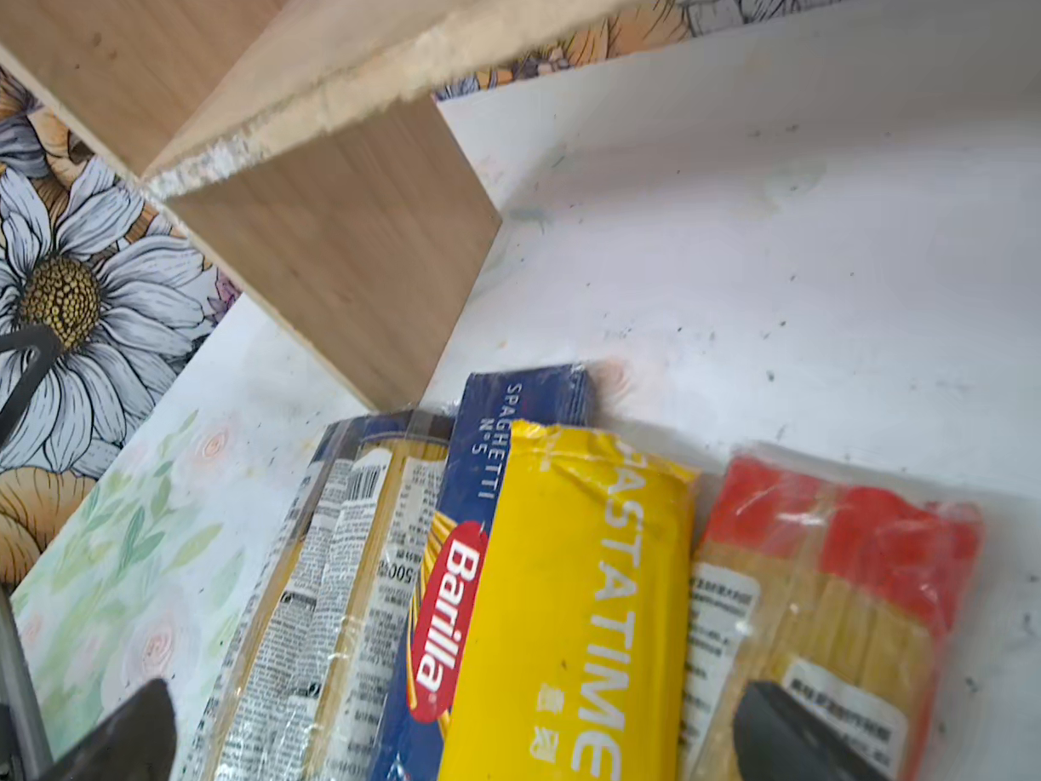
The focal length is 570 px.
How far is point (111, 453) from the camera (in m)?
0.708
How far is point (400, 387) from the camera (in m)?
0.395
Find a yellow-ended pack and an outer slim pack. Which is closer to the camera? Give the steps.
Yellow-ended pack: pixel (560, 749), depth ≈ 19.3 cm
Outer slim pack: pixel (537, 394), depth ≈ 31.1 cm
Comparison: 19.3 < 31.1
Closer to the camera: yellow-ended pack
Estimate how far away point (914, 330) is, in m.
0.255
